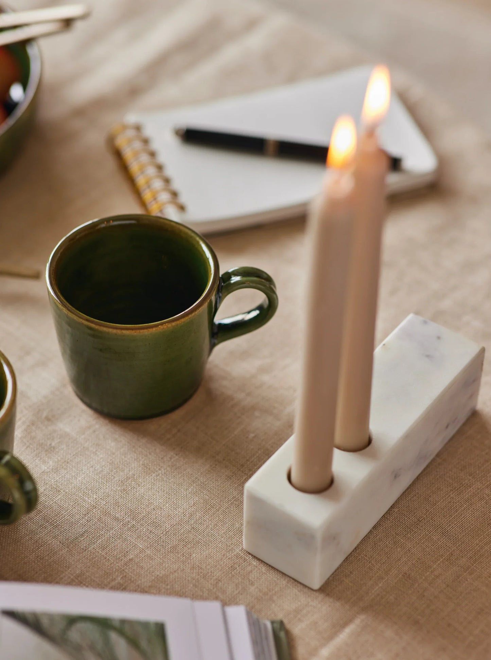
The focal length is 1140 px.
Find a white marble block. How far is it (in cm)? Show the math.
Pixel: (372, 472)
Edges: (271, 563), (467, 340)
Apparent span = √((467 - 271)² + (563 - 340)²) = 297 px
Physical span ≈ 13.7 cm
Distance = focal length · physical span / apparent span = 1140 · 13.7 / 297 = 52.6 cm
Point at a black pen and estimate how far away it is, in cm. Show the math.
Pixel: (261, 146)
Edges: (174, 130), (400, 163)
Apparent span = √((400 - 174)² + (163 - 130)²) = 228 px
Physical span ≈ 14.7 cm
Distance = focal length · physical span / apparent span = 1140 · 14.7 / 228 = 73.5 cm
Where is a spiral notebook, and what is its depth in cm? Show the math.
Pixel: (258, 177)
Edges: (126, 171), (419, 129)
Apparent span = √((419 - 126)² + (171 - 129)²) = 296 px
Physical span ≈ 19.1 cm
Distance = focal length · physical span / apparent span = 1140 · 19.1 / 296 = 73.6 cm
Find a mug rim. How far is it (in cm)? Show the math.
Pixel: (137, 221)
Edges: (46, 270), (217, 266)
Apparent span = √((217 - 46)² + (270 - 266)²) = 171 px
Physical span ≈ 8.4 cm
Distance = focal length · physical span / apparent span = 1140 · 8.4 / 171 = 56.0 cm
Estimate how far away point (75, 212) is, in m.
0.721
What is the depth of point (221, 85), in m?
0.829
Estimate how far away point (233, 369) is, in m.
0.623
